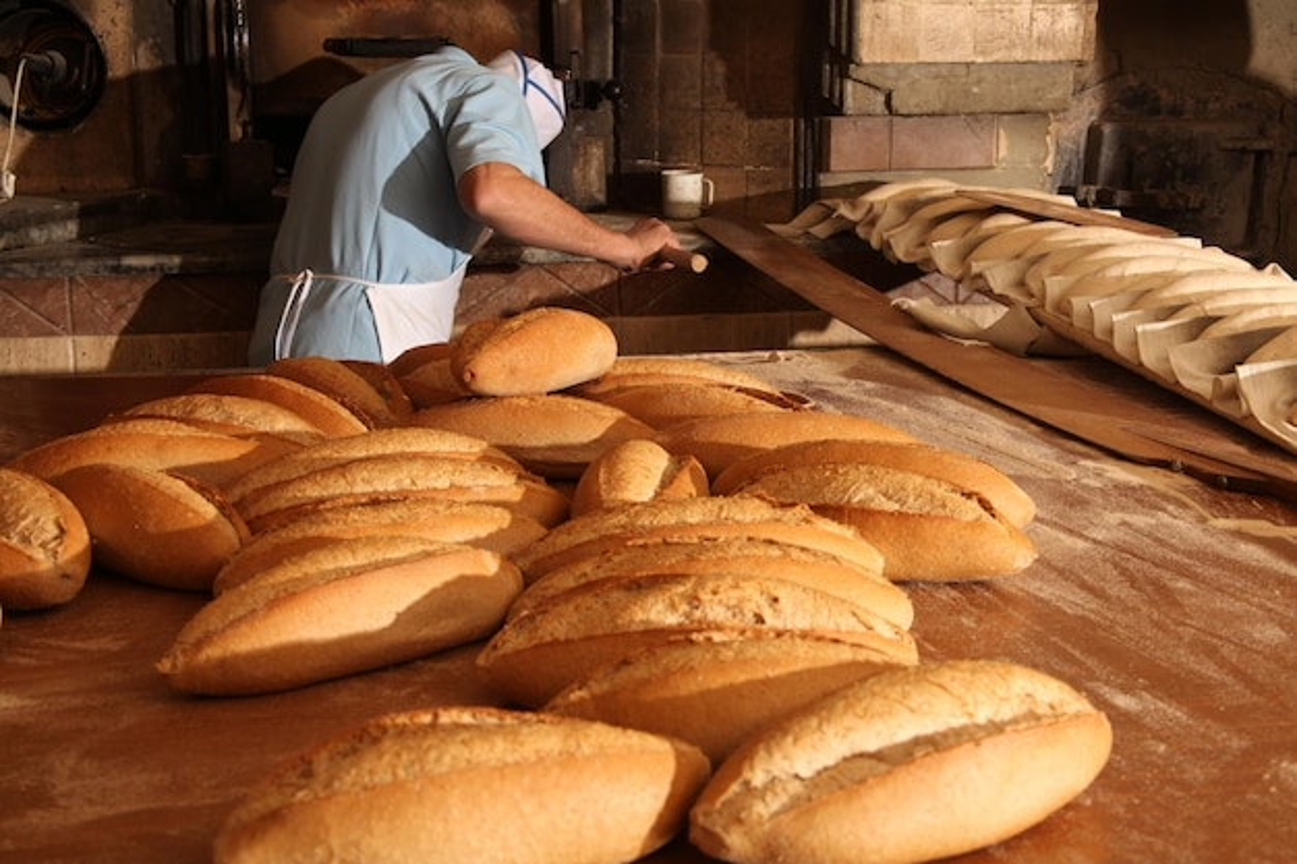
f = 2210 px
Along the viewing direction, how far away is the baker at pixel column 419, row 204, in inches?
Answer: 181.4 in
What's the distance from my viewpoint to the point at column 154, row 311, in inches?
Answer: 205.8 in
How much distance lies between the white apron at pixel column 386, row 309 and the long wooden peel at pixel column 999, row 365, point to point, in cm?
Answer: 144.2 cm
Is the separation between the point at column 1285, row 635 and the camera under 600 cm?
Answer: yes
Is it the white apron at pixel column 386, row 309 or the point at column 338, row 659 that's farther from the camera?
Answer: the white apron at pixel column 386, row 309
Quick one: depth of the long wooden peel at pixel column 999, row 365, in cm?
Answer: 372.2 cm
